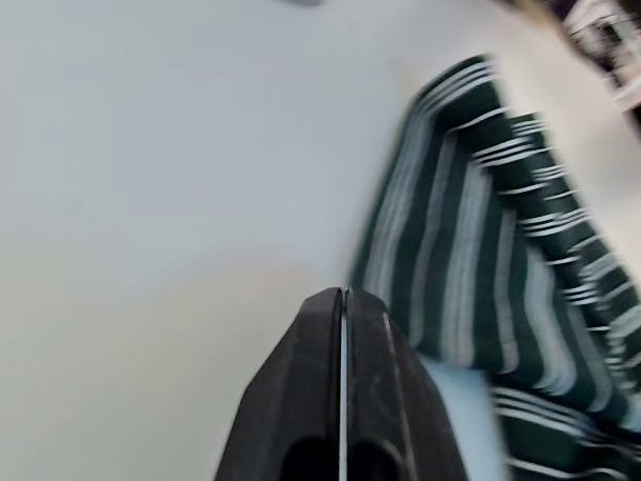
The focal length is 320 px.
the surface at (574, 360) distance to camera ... 7 inches.
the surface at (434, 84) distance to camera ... 8 inches.
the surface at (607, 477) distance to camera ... 6 inches.
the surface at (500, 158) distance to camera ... 9 inches.
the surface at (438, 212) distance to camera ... 7 inches.
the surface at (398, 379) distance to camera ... 2 inches.
